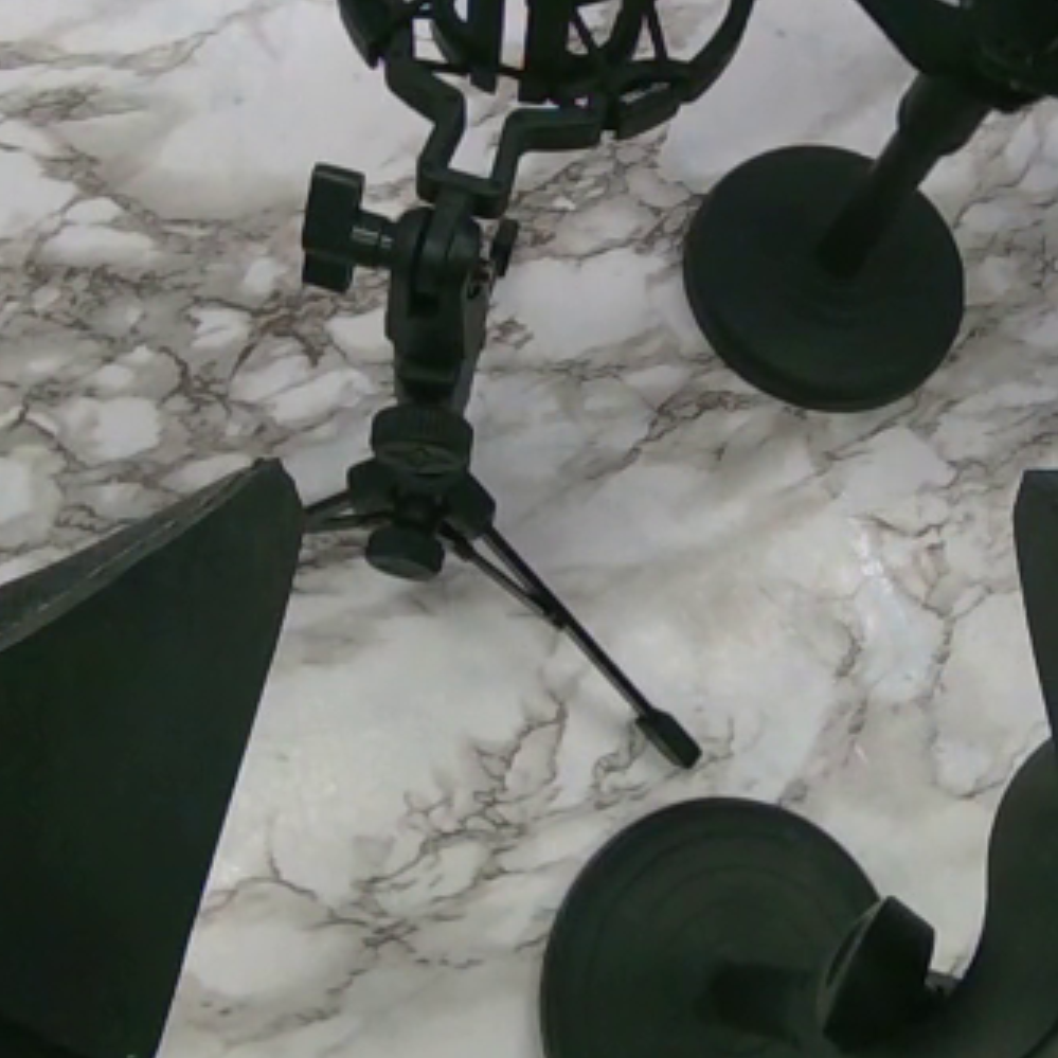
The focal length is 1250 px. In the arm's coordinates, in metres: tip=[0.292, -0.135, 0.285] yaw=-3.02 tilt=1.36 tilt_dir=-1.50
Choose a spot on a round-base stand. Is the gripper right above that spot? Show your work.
Round-base stand: pixel (824, 341)
Where the gripper would land: (500, 804)
Gap right in the image ≈ 0.103 m
Gap up in the image ≈ 0.163 m
Image right, in the arm's axes = (cos(yaw), sin(yaw)) = (cos(-3.02), sin(-3.02)) = (-0.993, -0.121)
Image up, in the arm's axes = (-sin(yaw), cos(yaw)) = (0.121, -0.993)
Move = gap right · image right + gap up · image up = 0.103 · (-0.993, -0.121) + 0.163 · (0.121, -0.993) = (-0.083, -0.174) m
New position = tip + move = (0.292, -0.135) + (-0.083, -0.174) = (0.209, -0.309) m
Distance to move = √((-0.083)² + (-0.174)²) = 0.193 m
Lined up (within 0.02 m)? 0.193 ≥ 0.02, so no
